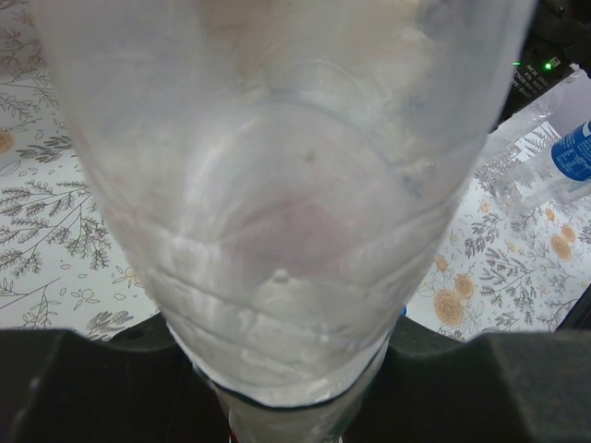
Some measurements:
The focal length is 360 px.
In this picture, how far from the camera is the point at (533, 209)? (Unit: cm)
55 cm

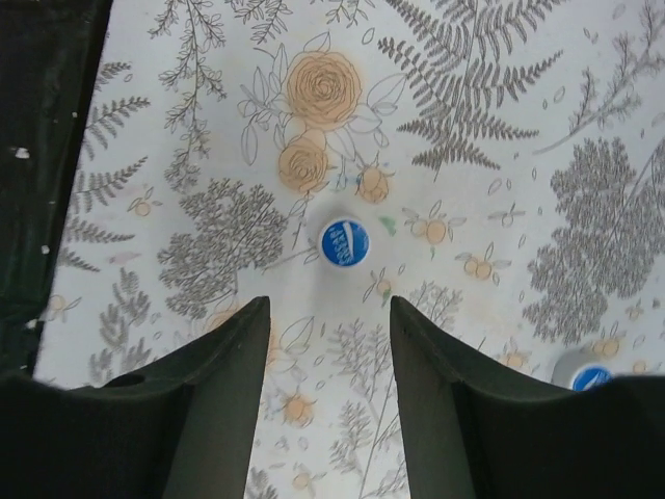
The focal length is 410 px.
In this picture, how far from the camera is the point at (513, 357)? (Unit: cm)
24 cm

